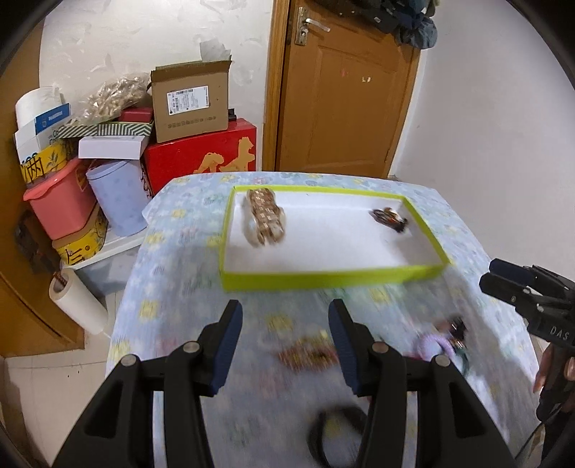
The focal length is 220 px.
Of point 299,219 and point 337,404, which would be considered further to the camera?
point 299,219

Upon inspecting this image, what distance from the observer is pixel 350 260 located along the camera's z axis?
25.6cm

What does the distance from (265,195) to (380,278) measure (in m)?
0.164

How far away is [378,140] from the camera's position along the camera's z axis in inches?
43.21

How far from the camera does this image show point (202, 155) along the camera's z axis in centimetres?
64.9

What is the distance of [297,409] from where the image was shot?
0.140 metres

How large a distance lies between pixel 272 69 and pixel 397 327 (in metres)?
0.889

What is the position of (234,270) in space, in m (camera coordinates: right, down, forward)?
(-0.054, 0.026, 0.232)

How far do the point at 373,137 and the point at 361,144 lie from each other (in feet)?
0.317

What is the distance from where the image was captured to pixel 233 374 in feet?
0.515

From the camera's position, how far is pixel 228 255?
0.245 meters

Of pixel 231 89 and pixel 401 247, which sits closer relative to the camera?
pixel 401 247

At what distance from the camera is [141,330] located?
6.63 inches

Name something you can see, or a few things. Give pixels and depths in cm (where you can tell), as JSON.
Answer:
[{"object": "paper roll", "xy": [77, 306]}, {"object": "dark ring", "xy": [334, 428]}, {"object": "wooden door", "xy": [345, 90], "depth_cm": 79.9}, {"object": "pink bin", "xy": [61, 205]}, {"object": "clear bag", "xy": [266, 218]}, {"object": "dark bead necklace", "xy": [390, 218]}]

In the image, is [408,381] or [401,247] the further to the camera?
[401,247]

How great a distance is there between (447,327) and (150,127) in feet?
2.473

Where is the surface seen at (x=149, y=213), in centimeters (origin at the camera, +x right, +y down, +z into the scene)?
(-25.3, -6.2, 35.7)

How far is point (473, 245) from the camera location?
30.5 centimetres
